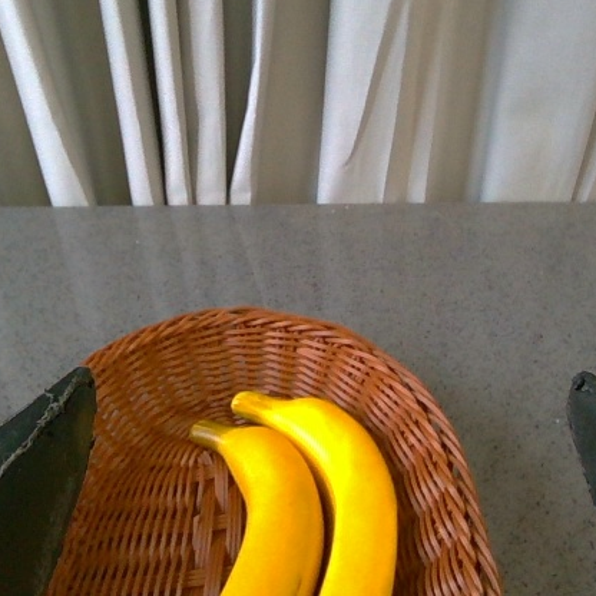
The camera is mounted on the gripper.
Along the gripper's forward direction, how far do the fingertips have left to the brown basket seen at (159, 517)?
120 millimetres
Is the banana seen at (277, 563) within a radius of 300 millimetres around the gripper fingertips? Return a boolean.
True
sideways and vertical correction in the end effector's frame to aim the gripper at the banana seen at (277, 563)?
Left by 12 millimetres / down by 167 millimetres
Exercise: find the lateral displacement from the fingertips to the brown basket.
Left by 77 millimetres
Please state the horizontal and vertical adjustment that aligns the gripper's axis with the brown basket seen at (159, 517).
Left by 77 millimetres / down by 206 millimetres
